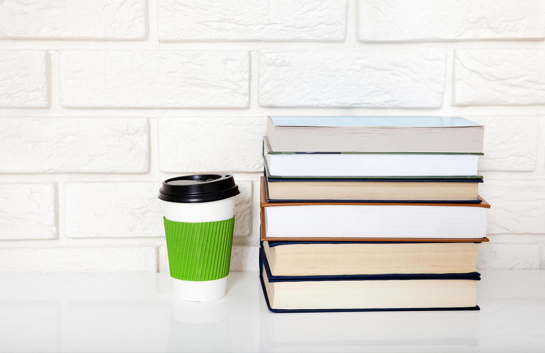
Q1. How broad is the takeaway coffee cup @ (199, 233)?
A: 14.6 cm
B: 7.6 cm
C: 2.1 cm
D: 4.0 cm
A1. B

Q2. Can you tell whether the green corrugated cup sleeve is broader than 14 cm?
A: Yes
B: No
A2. B

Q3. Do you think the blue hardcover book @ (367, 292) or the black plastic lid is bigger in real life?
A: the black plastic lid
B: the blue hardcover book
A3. B

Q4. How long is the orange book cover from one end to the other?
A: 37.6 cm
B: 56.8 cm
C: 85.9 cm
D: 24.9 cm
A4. D

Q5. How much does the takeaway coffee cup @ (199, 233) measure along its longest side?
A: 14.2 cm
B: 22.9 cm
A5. A

